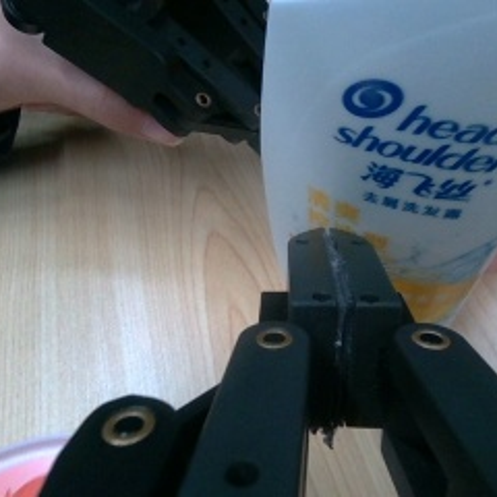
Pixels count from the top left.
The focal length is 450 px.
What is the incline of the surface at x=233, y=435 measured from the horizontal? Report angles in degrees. ~34 deg
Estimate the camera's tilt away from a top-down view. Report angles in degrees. ~34 deg
